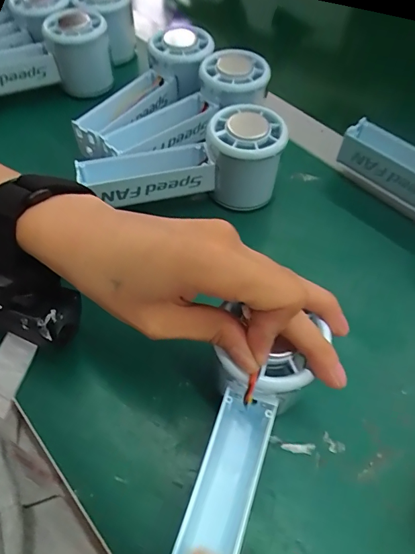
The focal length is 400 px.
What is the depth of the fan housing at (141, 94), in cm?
33.9
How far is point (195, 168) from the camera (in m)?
0.27
